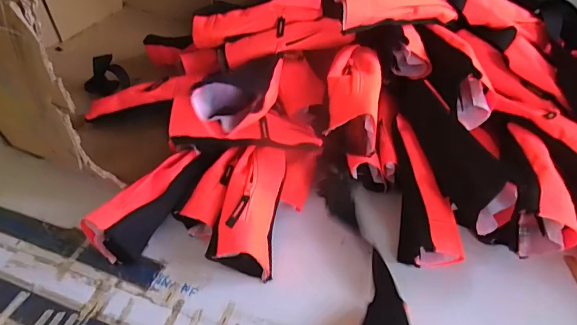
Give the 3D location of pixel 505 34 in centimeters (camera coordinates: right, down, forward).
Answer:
(33.4, -19.8, 63.5)

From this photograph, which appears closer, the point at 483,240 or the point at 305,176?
the point at 483,240

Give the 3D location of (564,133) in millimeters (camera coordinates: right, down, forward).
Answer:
(360, -38, 538)

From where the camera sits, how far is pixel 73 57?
96.2cm

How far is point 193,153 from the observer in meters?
0.624

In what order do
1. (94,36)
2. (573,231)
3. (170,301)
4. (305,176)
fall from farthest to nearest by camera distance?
(94,36), (305,176), (170,301), (573,231)

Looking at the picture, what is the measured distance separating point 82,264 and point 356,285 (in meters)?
0.374

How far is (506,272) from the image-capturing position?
536 mm

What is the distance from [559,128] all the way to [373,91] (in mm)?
251

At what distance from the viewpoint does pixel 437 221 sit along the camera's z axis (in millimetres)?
529

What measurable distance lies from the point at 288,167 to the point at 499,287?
32.8 centimetres

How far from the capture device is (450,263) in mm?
541

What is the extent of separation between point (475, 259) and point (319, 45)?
15.68 inches

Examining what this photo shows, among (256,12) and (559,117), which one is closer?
(559,117)

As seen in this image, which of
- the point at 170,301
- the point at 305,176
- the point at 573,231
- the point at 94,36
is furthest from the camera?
the point at 94,36

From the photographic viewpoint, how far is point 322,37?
0.670 metres

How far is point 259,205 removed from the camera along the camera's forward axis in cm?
54.4

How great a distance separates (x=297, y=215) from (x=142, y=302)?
241 millimetres

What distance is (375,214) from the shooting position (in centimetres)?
60.7

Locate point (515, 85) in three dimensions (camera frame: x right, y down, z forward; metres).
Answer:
(0.351, -0.119, 0.638)

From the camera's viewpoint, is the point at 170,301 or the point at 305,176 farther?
the point at 305,176

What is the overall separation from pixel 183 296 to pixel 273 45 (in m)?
0.401

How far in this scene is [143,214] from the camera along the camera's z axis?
1.847ft
